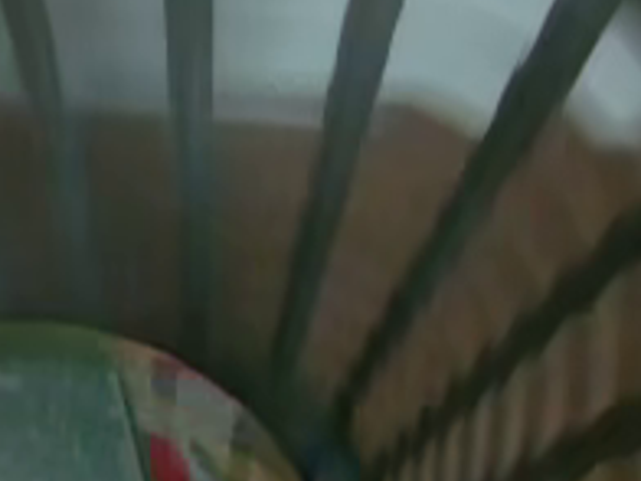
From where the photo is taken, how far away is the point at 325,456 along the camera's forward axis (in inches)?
13.61

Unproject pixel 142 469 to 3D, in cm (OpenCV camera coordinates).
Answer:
(-1.3, 1.7, 8.0)

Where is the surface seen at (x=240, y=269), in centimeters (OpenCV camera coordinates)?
(-2.4, 0.9, 31.4)

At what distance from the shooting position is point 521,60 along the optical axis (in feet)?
0.700

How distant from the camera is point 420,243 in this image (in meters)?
0.269

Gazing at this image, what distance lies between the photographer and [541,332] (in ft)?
0.783

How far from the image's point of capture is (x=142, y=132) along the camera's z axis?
0.865 ft

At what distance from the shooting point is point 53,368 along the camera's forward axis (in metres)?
0.089

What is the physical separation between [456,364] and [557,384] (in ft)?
0.155

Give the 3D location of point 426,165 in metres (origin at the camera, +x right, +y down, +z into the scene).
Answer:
(0.021, -0.016, 0.248)

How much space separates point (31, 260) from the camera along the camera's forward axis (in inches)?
12.88

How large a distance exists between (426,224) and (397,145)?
23mm

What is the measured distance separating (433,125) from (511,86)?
24mm

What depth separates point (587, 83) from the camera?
0.206 metres

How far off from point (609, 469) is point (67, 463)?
148 mm

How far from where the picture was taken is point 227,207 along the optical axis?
288 mm
